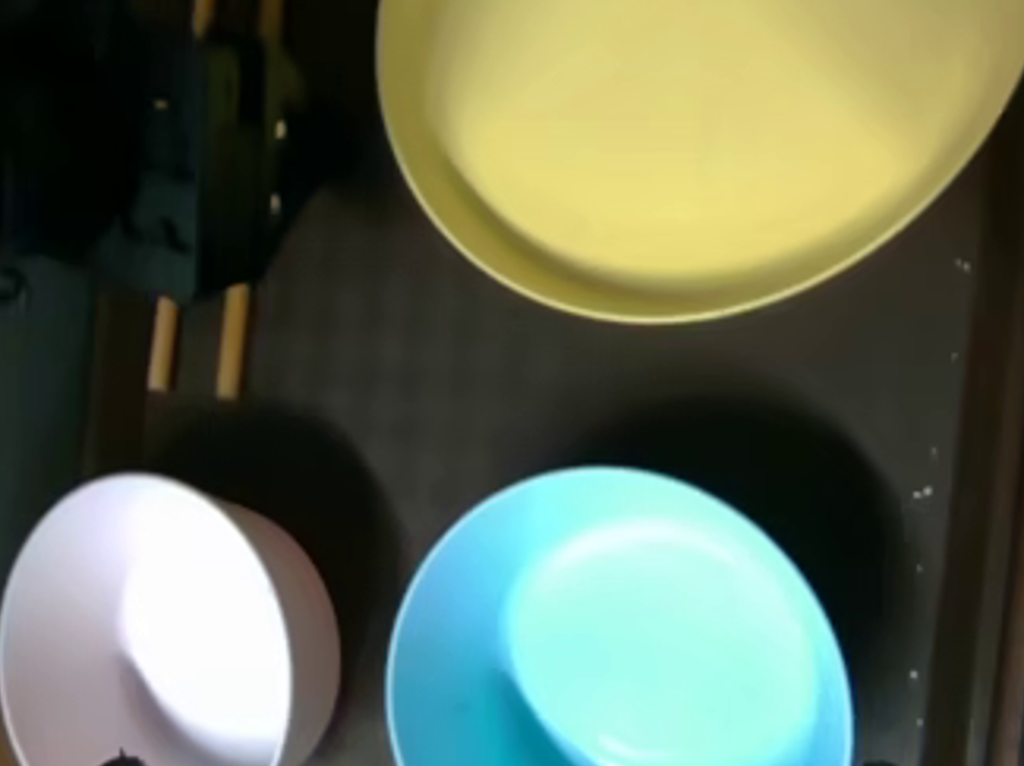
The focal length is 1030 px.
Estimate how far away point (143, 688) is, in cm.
36.8
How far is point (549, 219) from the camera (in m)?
0.307
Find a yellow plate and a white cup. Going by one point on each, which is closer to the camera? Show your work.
Yellow plate: at (697, 86), depth ≈ 29.0 cm
White cup: at (171, 663), depth ≈ 36.5 cm
Comparison: 29.0 < 36.5
Closer: yellow plate
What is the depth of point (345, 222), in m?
0.342
